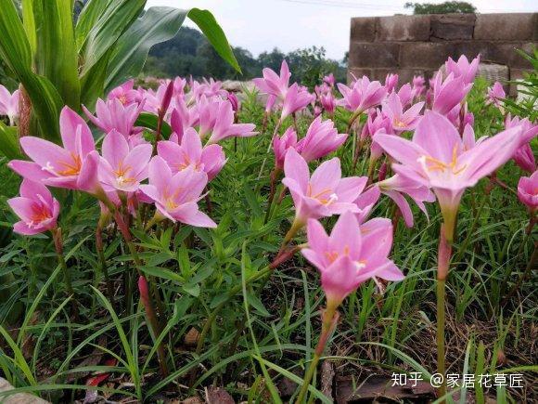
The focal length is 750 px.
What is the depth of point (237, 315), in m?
0.45
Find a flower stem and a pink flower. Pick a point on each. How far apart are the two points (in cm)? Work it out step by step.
Flower stem: pixel (441, 305), depth ≈ 40.7 cm
Pink flower: pixel (448, 160), depth ≈ 40.1 cm
Offset across the image ≈ 7.8 cm
Depth offset = 40.7 - 40.1 = 0.6 cm
Straight-line distance = √(offset across the image² + depth offset²) = √(7.8² + 0.6²) = 7.8 cm
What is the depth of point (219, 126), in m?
0.47
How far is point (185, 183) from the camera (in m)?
0.42
